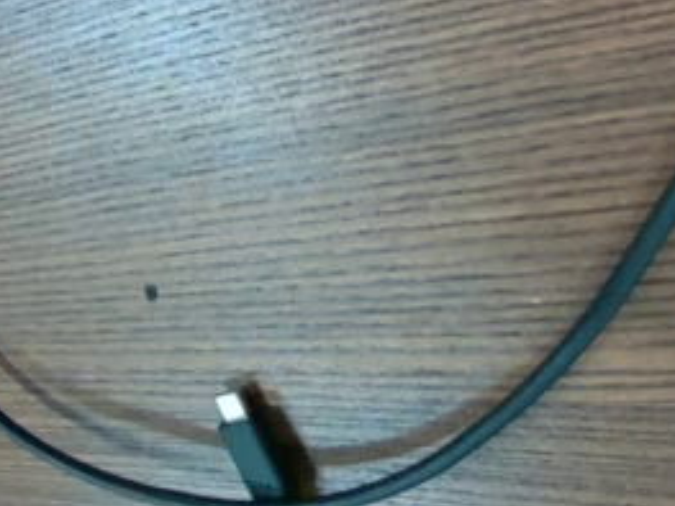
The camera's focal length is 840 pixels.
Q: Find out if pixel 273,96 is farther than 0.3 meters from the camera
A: no
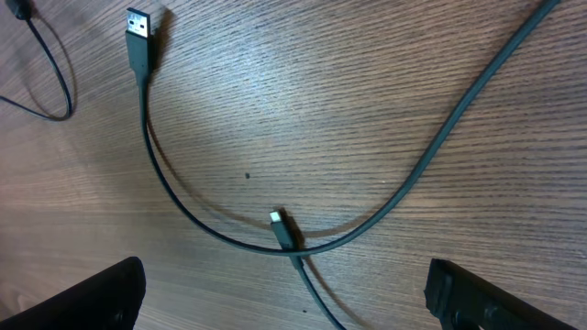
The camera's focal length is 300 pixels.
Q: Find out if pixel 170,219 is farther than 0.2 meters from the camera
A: yes
